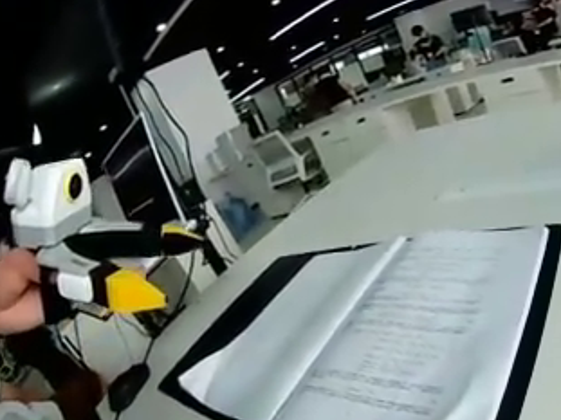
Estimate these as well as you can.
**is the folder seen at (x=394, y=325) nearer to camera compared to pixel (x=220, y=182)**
Yes

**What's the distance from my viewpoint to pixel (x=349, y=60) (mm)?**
5534mm

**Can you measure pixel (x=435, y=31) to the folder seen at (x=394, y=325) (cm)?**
599.4cm

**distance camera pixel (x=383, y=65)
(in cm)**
541.4cm

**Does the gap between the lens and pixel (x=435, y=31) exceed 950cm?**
No

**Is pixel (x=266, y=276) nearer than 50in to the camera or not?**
Yes

